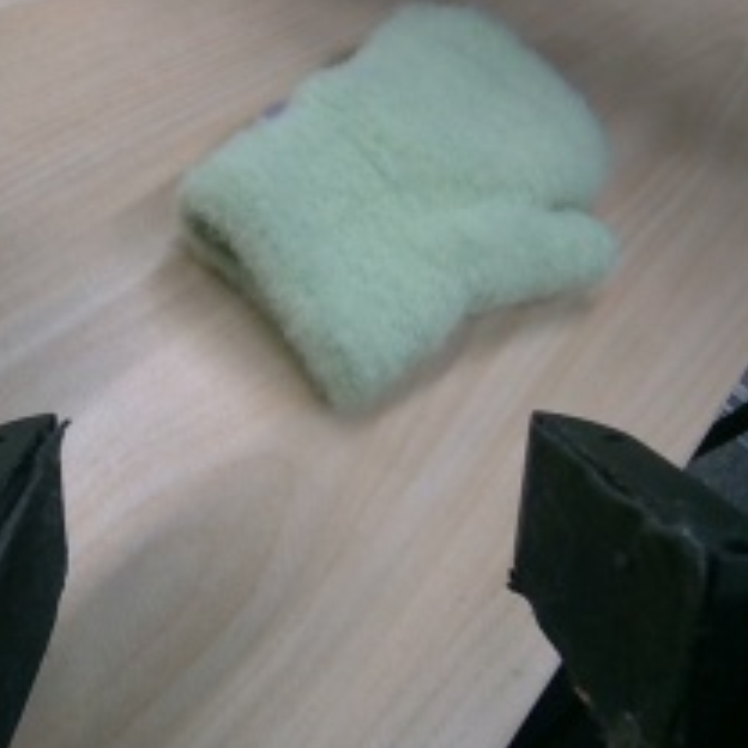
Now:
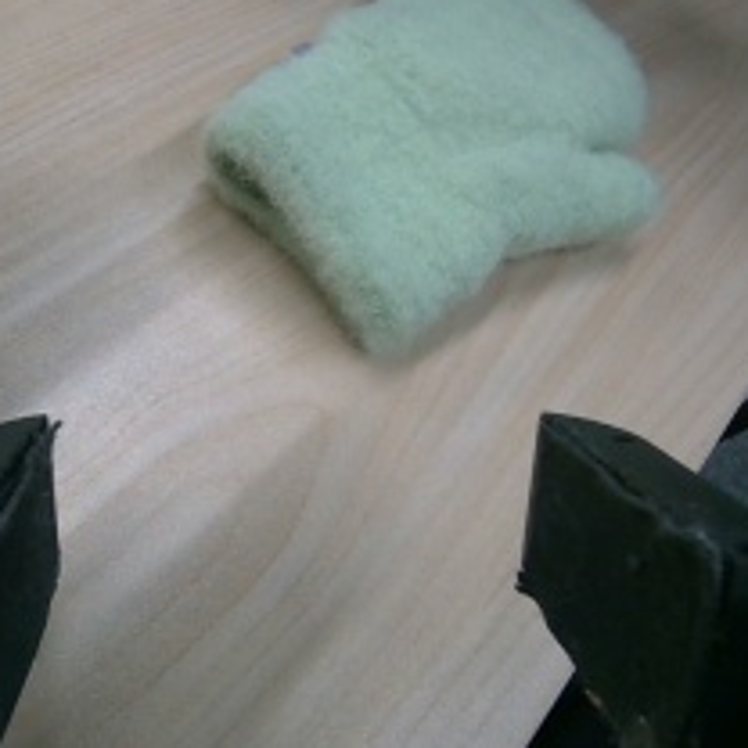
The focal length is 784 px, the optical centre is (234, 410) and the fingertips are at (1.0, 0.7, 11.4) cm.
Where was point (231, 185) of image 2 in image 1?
[205, 243]
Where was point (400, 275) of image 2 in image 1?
[364, 334]
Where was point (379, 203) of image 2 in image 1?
[345, 264]
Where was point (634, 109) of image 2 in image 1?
[593, 168]
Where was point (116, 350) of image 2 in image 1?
[90, 405]
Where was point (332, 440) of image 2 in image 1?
[297, 493]
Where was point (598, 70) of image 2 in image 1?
[559, 130]
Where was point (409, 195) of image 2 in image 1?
[374, 257]
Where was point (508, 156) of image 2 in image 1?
[470, 217]
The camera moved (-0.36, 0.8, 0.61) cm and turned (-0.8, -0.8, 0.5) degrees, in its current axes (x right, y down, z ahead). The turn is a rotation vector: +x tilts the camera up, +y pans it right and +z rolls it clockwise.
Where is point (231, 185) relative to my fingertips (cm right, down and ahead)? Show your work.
In image 1: (205, 243)
Lens distortion: small
Without the rotation = (205, 243) rotated by (0.8, 0.8, -0.5) degrees = (214, 232)
Parallax in y = 232 − 185 = 47 px
Pixels from centre = 232 − 410 = -178 px
Depth = (focal length × move down − pixels from centre × move ahead) / parallax = (784 × 0.8 − (-178) × 0.61) / 47 = (627.2 − (-108.58)) / 47 = 735.78 / 47 = 15.7 cm
Right of the camera = (x − centre x) × depth / focal length = (231 − 234) × 15.7 / 784 = -0.1 cm
Down from the camera = (y − centre y) × depth / focal length = (185 − 410) × 15.7 / 784 = -4.5 cm
From the fingertips = (right, down, depth) − fingertips = (-0.1, -4.5, 15.7) − (1.0, 0.7, 11.4) = (-1.1, -5.2, 4.3) cm
Is that point where the fingertips would close? no
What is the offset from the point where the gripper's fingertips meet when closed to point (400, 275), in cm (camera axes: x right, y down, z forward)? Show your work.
In image 1: (364, 334)
Lens distortion: small
Without the rotation = (364, 334) rotated by (0.8, 0.8, -0.5) degrees = (375, 322)
Parallax in y = 322 − 275 = 47 px
Pixels from centre = 322 − 410 = -88 px
Depth = (focal length × move down − pixels from centre × move ahead) / parallax = (784 × 0.8 − (-88) × 0.61) / 47 = (627.2 − (-53.68)) / 47 = 680.88 / 47 = 14.5 cm
Right of the camera = (x − centre x) × depth / focal length = (400 − 234) × 14.5 / 784 = 3.1 cm
Down from the camera = (y − centre y) × depth / focal length = (275 − 410) × 14.5 / 784 = -2.5 cm
From the fingertips = (right, down, depth) − fingertips = (3.1, -2.5, 14.5) − (1.0, 0.7, 11.4) = (2.1, -3.2, 3.1) cm
Is that point where the fingertips would close? no
